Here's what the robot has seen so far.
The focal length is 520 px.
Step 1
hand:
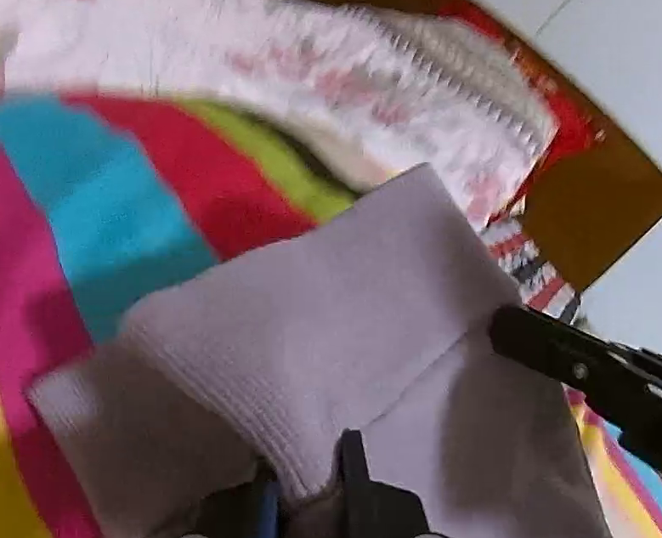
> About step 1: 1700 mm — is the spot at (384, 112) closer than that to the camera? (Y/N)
Y
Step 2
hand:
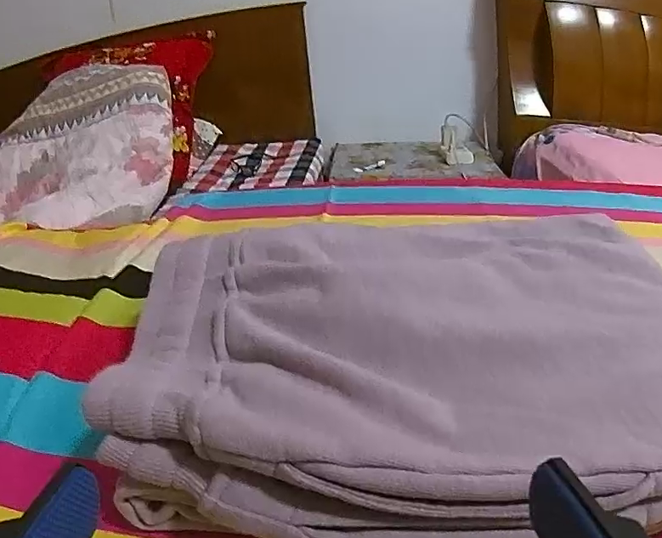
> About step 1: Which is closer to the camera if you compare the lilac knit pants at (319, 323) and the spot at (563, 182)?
the lilac knit pants at (319, 323)
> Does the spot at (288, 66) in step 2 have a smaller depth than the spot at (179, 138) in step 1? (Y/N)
N
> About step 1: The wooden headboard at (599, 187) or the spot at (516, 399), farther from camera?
the wooden headboard at (599, 187)
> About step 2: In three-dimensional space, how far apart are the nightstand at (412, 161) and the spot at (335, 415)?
1325 mm
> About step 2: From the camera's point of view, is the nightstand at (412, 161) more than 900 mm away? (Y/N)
Y
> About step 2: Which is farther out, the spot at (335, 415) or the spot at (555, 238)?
the spot at (555, 238)
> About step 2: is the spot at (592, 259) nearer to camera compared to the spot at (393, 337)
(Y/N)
N
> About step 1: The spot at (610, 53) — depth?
1296 mm
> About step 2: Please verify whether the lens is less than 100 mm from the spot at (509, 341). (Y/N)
N
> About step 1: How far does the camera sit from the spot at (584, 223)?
1412 mm
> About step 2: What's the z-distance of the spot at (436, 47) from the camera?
1544 mm
